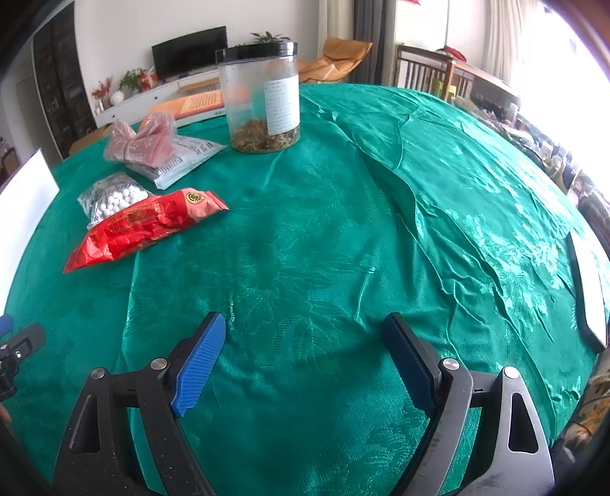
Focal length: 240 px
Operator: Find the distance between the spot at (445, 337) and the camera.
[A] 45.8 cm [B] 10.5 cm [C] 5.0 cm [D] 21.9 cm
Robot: B
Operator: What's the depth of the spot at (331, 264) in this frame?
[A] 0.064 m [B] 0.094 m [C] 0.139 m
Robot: C
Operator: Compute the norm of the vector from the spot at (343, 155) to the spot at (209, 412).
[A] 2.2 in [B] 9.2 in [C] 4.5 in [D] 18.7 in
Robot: B
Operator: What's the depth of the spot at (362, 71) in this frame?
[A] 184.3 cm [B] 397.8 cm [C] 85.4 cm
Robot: A
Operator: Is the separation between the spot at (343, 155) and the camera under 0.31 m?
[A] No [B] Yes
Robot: B
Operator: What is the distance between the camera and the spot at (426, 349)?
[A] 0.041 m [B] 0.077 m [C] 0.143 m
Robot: B
